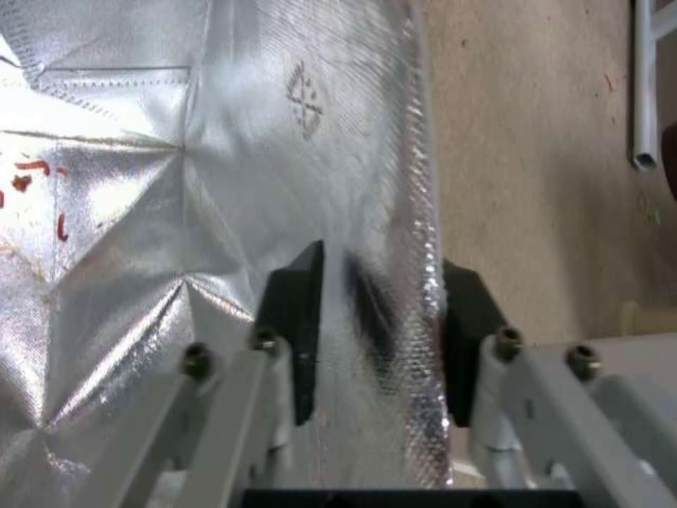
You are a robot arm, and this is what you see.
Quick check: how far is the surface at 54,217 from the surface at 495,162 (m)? Looks like 0.545 m.
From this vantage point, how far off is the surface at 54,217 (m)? Around 0.268 m.
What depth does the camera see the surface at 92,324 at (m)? Roughly 0.269 m.
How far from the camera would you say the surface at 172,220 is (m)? Roughly 0.304 m.
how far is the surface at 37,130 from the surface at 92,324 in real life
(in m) About 0.123 m, straight-line.
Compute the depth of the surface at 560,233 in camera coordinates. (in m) The depth is 0.596 m.
